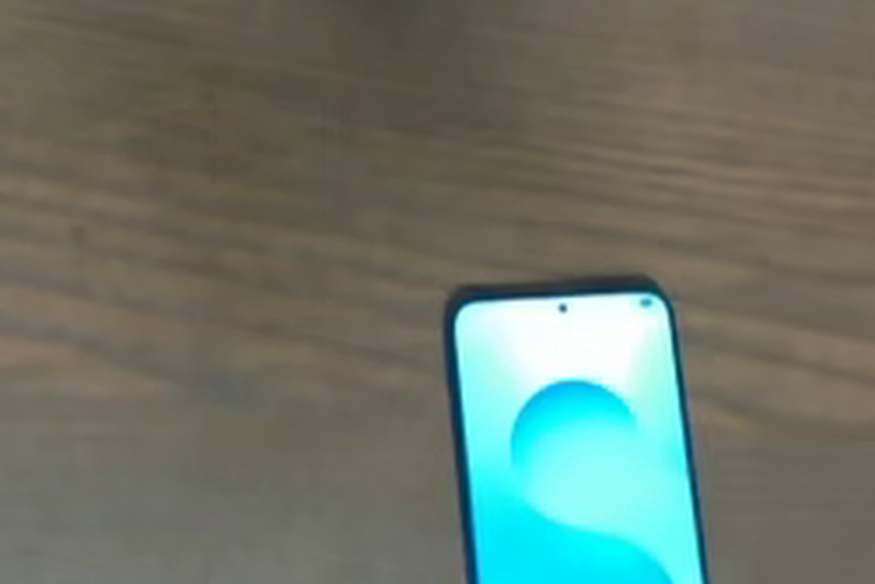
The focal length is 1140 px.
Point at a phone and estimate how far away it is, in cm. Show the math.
Position in the image: (568, 421)
Opposite edges: (466, 562), (702, 539)
Size in the image = √((702 - 466)² + (562 - 539)²) = 237 px
True size ≈ 7.6 cm
Distance from the camera = focal length · true size / size in the image = 1140 · 7.6 / 237 = 36.6 cm
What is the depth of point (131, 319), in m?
0.336
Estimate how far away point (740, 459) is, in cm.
37.4
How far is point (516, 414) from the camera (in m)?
0.350
